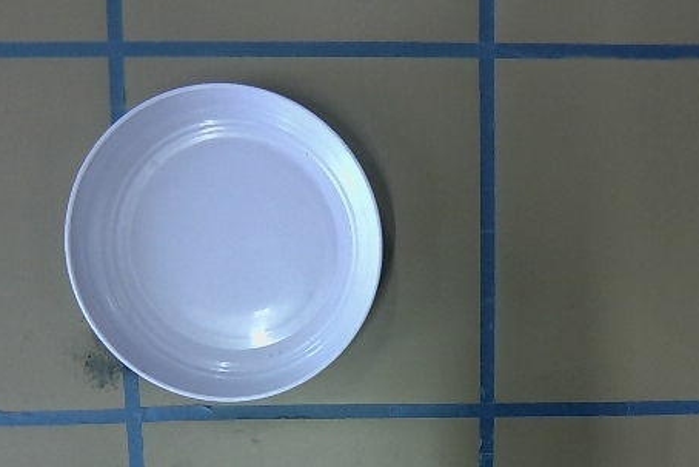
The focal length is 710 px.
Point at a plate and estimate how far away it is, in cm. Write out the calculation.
Pixel: (225, 221)
Edges: (65, 241), (381, 241)
Span in the image = 381 - 65 = 316 px
Actual span ≈ 19.8 cm
Depth = focal length * actual span / span in the image = 710 * 19.8 / 316 = 44.5 cm
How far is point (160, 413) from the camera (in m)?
0.48
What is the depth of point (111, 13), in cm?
45.7
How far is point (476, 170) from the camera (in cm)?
47.4
